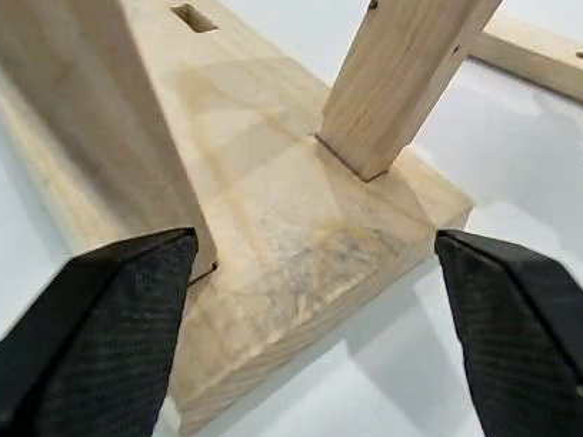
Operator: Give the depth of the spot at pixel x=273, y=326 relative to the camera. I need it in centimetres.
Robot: approximately 13.2 cm
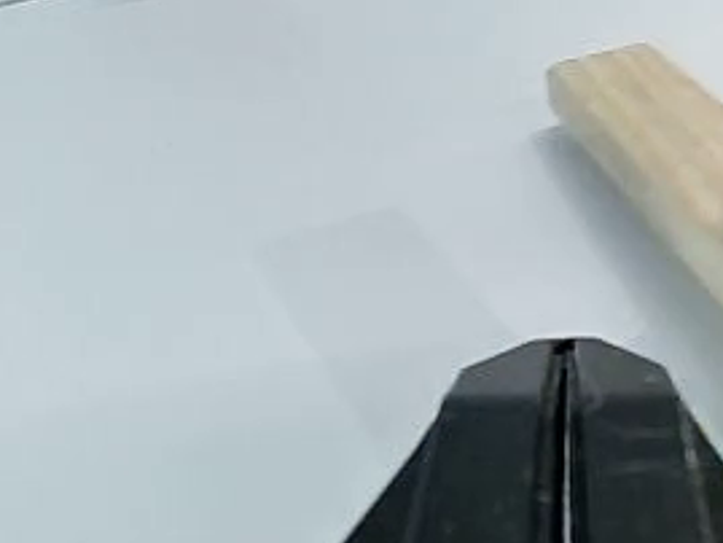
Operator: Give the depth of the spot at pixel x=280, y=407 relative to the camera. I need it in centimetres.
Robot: approximately 22.8 cm
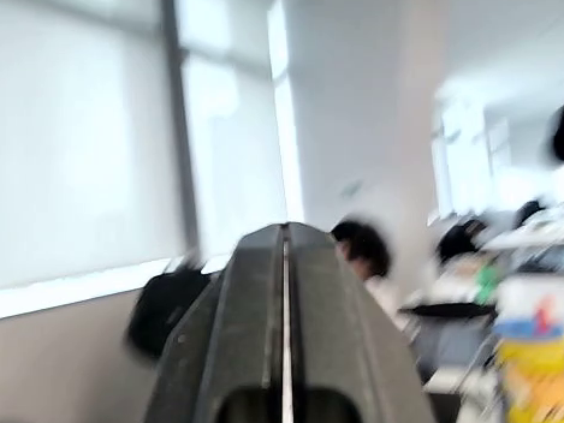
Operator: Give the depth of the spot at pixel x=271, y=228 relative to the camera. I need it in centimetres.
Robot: approximately 8.6 cm
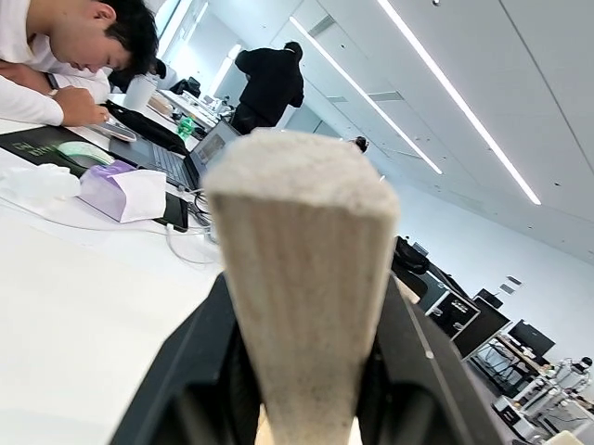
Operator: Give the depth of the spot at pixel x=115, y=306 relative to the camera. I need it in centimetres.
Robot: approximately 35.1 cm
